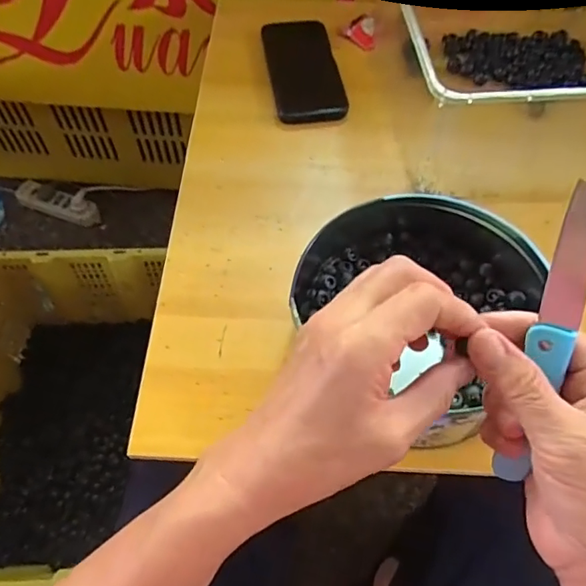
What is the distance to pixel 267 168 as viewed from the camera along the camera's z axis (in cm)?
53.4

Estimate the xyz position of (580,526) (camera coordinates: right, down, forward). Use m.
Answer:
(0.126, 0.102, 0.224)

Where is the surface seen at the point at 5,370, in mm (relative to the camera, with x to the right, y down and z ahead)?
(-481, 130, 858)

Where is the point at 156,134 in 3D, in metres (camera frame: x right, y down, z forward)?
(-0.272, -0.316, 1.024)

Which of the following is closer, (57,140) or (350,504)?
(350,504)

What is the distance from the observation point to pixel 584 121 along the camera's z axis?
552 millimetres

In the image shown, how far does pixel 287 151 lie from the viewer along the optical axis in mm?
549

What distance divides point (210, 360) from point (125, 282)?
47.9 centimetres

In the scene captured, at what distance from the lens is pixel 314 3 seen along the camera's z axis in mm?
654

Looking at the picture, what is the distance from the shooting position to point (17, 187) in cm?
112.9

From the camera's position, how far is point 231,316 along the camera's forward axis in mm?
443

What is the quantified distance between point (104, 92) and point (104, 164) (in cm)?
23.8

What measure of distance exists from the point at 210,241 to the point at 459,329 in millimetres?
287

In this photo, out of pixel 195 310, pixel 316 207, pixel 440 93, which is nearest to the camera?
pixel 440 93

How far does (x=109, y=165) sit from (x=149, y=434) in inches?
33.63

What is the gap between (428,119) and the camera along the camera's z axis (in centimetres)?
54.6

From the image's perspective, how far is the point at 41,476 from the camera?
0.803m

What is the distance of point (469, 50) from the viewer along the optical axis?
61.7cm

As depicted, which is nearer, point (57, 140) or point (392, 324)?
point (392, 324)

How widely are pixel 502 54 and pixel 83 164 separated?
86.4 centimetres

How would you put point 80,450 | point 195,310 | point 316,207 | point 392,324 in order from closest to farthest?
point 392,324
point 195,310
point 316,207
point 80,450

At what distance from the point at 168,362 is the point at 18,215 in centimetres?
88.8

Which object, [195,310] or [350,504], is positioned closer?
[195,310]
